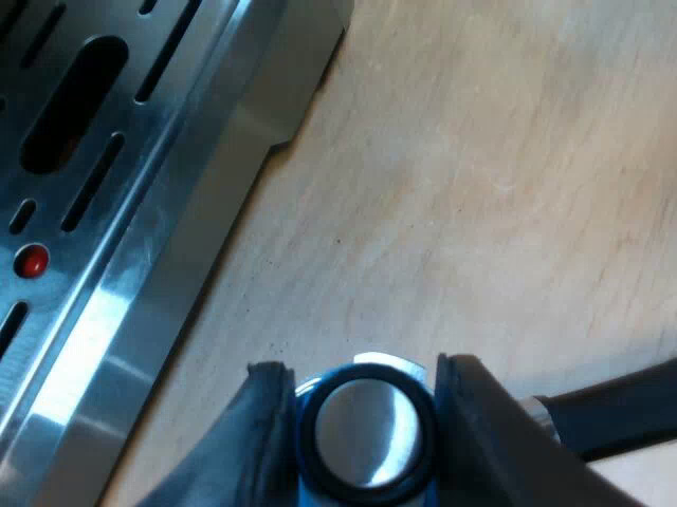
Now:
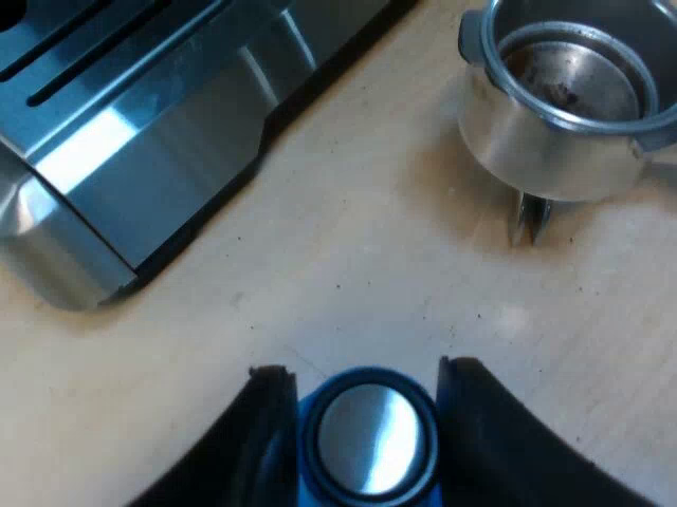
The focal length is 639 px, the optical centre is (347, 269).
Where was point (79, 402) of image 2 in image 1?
out of view
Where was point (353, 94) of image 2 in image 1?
[164, 428]
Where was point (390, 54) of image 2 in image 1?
[191, 359]
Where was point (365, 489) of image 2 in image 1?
moved
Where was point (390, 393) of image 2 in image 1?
moved
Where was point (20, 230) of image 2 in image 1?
out of view
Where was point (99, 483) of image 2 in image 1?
out of view
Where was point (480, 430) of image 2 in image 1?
on the gripper
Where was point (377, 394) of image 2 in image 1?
moved
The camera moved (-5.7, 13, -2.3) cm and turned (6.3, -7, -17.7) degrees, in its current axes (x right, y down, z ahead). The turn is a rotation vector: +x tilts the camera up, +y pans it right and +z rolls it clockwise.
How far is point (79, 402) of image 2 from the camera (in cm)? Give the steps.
Same point in image 1: out of view, so can't triangulate
Depth ~ 19.8 cm
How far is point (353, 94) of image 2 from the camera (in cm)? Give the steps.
Same point in image 1: (164, 428)
Lens distortion: small
Without the rotation = (164, 428) rotated by (-6.3, 7, 17.7) degrees = (191, 446)
Shift in y = 446 - 94 = 352 px
Pixels from centre = 446 - 269 = 177 px
Depth = (focal length * move down - pixels from centre * move ahead) / shift = (639 * 13 - 177 * (-2.3)) / 352 = (8307 - (-407.1)) / 352 = 8714.1 / 352 = 24.8 cm
